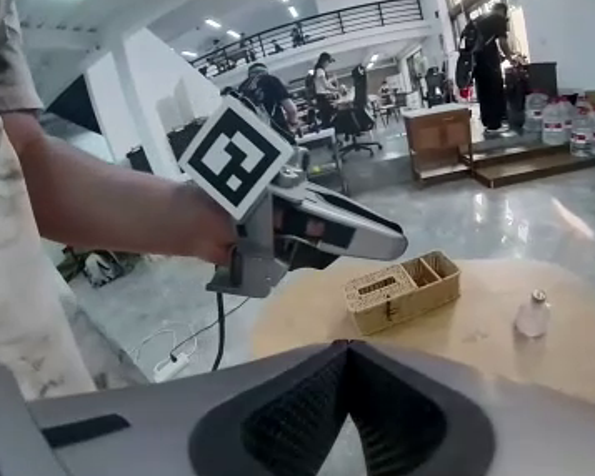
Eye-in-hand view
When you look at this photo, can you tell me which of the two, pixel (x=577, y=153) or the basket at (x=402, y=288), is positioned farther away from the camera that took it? Pixel (x=577, y=153).
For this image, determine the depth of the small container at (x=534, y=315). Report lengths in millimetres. 415 mm.
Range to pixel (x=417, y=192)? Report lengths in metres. 2.451 m.
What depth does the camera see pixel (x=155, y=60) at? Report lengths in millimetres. 3366 mm.
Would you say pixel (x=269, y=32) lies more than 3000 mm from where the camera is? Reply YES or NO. YES.
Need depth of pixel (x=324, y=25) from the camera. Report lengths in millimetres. 6386 mm.
